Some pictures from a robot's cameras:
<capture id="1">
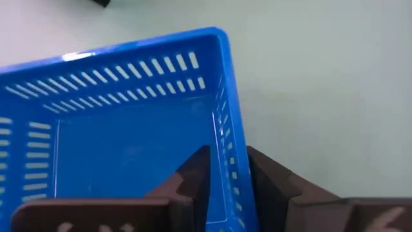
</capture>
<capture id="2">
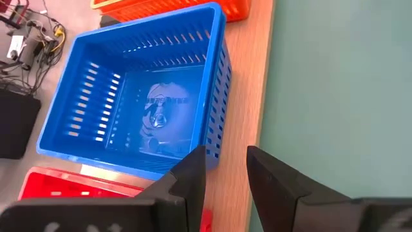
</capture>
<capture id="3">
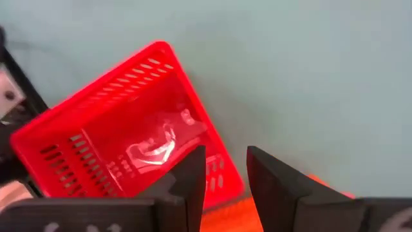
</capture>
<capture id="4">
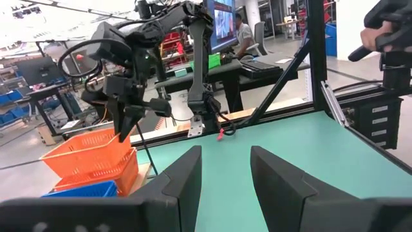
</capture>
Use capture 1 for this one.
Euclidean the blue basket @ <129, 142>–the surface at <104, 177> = 32 millimetres
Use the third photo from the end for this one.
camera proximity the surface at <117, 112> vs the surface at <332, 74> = the surface at <332, 74>
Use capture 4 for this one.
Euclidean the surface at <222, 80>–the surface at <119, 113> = 693 millimetres
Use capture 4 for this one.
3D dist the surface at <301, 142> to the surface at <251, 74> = 556 millimetres
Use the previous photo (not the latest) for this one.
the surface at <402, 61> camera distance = 155 millimetres
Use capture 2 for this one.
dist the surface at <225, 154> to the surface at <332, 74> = 125 millimetres
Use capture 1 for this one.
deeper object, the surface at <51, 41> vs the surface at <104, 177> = the surface at <51, 41>
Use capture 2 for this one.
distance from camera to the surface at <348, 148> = 172 millimetres
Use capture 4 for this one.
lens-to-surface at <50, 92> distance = 3292 millimetres
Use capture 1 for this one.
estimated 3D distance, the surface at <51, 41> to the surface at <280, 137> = 211 millimetres
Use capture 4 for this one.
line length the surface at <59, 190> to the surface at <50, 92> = 3648 millimetres
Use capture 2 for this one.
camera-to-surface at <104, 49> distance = 227 millimetres
